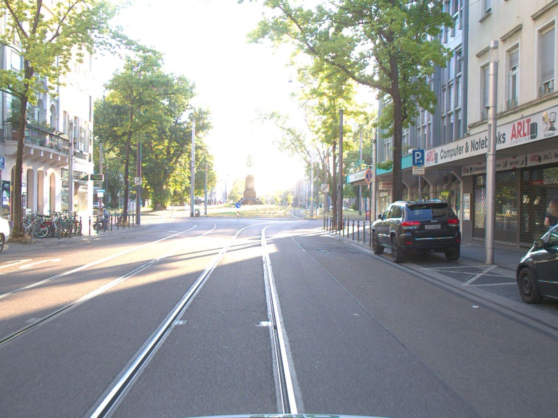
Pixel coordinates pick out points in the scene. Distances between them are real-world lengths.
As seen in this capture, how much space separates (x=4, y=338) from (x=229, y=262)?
9.04m

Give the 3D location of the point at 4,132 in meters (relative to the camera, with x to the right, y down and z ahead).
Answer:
(-14.48, -3.85, 29.29)

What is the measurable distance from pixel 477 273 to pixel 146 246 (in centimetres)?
1206

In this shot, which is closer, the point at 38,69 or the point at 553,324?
the point at 553,324

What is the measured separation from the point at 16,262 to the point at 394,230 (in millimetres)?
10741

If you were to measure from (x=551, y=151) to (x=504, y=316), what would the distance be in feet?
39.2

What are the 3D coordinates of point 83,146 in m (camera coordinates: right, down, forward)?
(-14.93, -4.58, 42.53)

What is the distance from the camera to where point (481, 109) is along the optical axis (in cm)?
2482

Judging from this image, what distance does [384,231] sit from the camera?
61.8 ft

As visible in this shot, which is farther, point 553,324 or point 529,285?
point 529,285

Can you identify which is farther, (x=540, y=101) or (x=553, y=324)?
(x=540, y=101)

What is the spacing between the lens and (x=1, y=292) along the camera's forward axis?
31.9 ft

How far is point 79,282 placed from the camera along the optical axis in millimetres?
11229

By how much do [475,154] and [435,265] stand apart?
20.6 feet

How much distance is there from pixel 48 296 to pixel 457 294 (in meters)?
7.27

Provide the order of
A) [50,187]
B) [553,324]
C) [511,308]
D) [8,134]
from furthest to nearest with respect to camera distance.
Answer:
[50,187] → [8,134] → [511,308] → [553,324]

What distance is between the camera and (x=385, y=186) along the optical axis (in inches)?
1484

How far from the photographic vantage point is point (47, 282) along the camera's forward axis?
11289 millimetres

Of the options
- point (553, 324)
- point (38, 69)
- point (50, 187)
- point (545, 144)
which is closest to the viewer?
point (553, 324)

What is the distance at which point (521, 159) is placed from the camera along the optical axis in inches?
817

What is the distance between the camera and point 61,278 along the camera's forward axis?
1167 centimetres

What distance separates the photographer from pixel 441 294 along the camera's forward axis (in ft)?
34.7

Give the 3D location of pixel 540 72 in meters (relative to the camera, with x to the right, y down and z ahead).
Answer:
(9.10, -4.53, 19.79)
